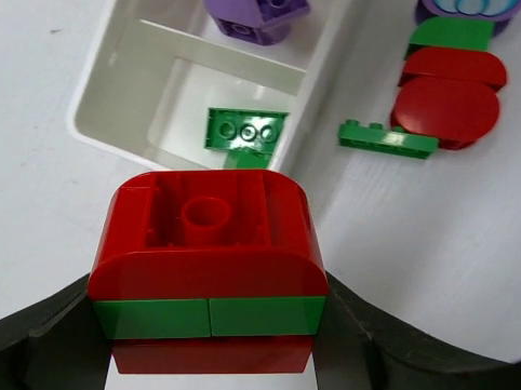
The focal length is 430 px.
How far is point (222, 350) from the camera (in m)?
0.124
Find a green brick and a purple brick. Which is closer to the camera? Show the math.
Green brick: at (276, 315), depth ≈ 11.5 cm
Purple brick: at (235, 16), depth ≈ 30.1 cm
Comparison: 11.5 < 30.1
Closer to the camera: green brick
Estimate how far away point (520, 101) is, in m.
0.286
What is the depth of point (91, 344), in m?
0.117
